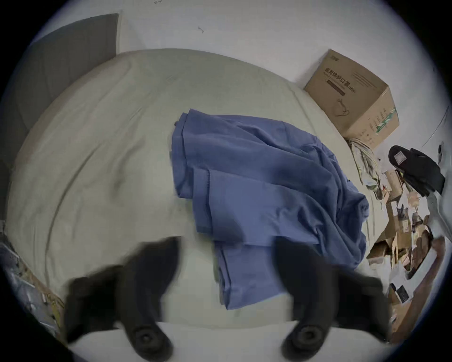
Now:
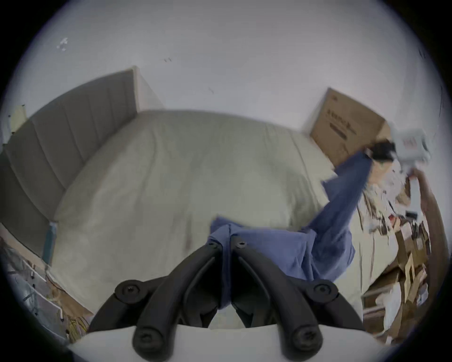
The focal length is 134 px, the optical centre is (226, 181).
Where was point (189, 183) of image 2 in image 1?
[159, 88]
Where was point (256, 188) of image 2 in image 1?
[245, 101]
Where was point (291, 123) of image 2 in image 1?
[285, 73]
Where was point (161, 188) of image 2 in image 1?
[123, 94]
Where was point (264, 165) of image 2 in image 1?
[255, 89]
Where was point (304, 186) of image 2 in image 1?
[301, 118]
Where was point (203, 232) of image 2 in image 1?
[165, 130]
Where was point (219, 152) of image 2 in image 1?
[201, 71]
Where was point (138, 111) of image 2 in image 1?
[117, 53]
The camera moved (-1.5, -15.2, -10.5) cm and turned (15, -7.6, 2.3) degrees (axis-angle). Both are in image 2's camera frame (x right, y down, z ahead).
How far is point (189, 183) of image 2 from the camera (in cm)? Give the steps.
Same point in image 1: (159, 88)
Lens distortion: too large to triangulate
Depth by eye ≈ 41.8 cm
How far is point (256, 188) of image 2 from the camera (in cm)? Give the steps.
Same point in image 1: (245, 101)
Lens distortion: too large to triangulate
Depth by eye ≈ 45.5 cm
